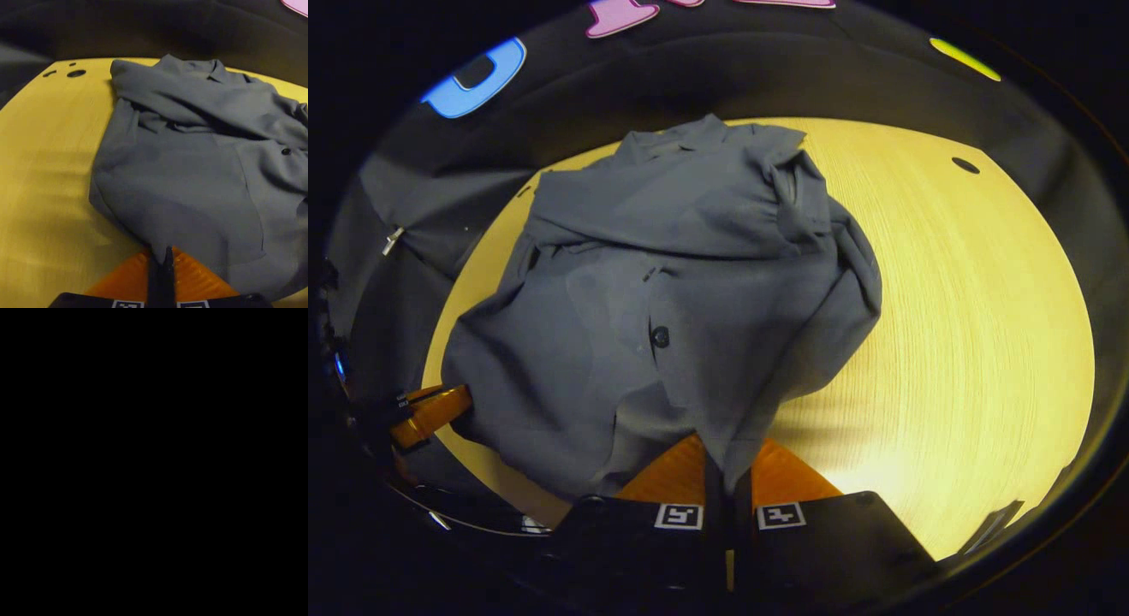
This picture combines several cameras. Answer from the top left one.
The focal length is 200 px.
Input: camera distance: the yellow wooden table seen at (17, 184) less than the spot at (61, 149)? Yes or no?
Output: yes
Input: camera distance: the dark grey buttoned shirt seen at (211, 173) less than the spot at (195, 96)? Yes or no?
Output: yes
Input: camera distance: the spot at (83, 89) less than the spot at (127, 51)? Yes or no?
Output: yes
Input: camera distance: the spot at (36, 51) less than the spot at (121, 22)? Yes or no?
Output: no
Input: In the actual world, the spot at (36, 51) is how far from the dark grey buttoned shirt seen at (211, 173)?
Output: 0.667 meters
Input: Need depth of the spot at (236, 47) from the camera.
Output: 0.453 meters
